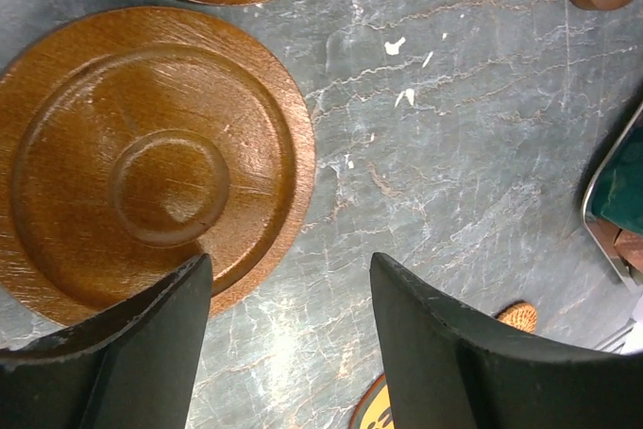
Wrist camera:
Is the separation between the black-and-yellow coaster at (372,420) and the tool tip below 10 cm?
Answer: No
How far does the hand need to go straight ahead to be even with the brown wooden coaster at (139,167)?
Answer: The brown wooden coaster at (139,167): 0.9 cm.
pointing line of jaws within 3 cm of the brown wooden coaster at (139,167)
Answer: No
